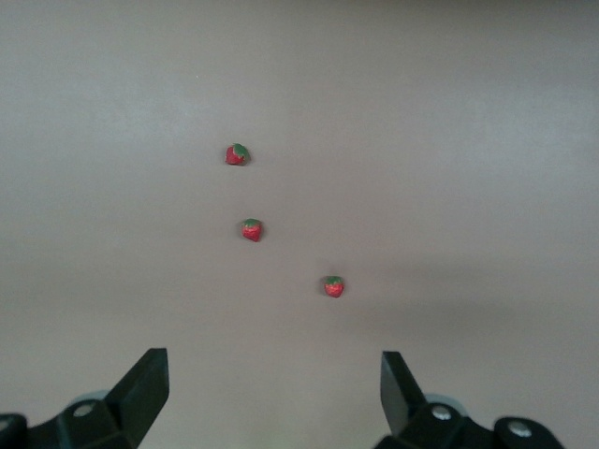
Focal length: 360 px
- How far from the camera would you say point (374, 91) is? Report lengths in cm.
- 56.3 cm from the camera.
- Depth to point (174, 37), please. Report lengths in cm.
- Around 54.6 cm.
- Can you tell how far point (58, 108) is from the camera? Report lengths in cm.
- Point (58, 108) sits about 56.2 cm away.
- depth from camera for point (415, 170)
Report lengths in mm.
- Approximately 585 mm.
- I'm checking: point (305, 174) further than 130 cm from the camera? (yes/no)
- no
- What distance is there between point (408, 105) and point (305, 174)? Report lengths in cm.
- It's about 19.5 cm.
